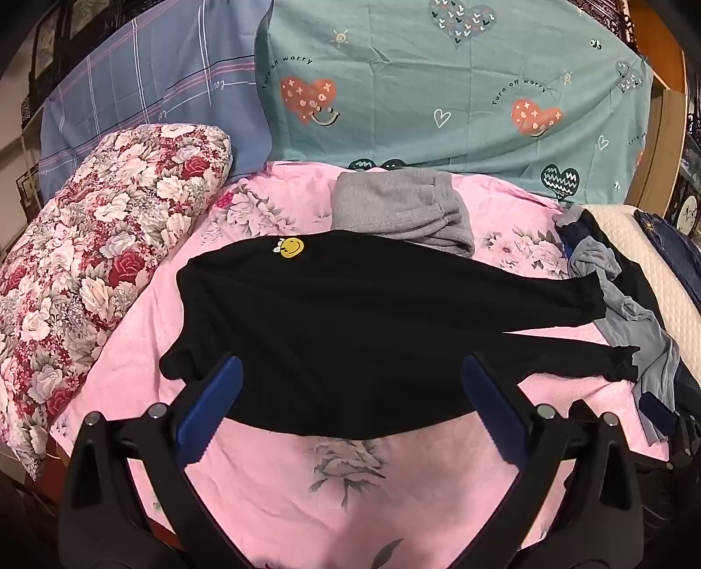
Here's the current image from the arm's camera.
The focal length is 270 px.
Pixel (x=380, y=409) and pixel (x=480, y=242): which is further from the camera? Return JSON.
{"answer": "pixel (x=480, y=242)"}
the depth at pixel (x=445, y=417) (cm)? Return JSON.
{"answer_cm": 25.4}
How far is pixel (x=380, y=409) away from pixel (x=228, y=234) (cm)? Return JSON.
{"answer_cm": 42.5}
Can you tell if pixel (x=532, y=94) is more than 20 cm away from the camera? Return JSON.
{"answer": true}
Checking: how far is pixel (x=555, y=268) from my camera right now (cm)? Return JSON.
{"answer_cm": 44.4}
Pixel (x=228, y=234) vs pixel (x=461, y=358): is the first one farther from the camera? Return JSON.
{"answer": true}
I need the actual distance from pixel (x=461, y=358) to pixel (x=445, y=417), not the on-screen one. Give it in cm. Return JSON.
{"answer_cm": 8.0}
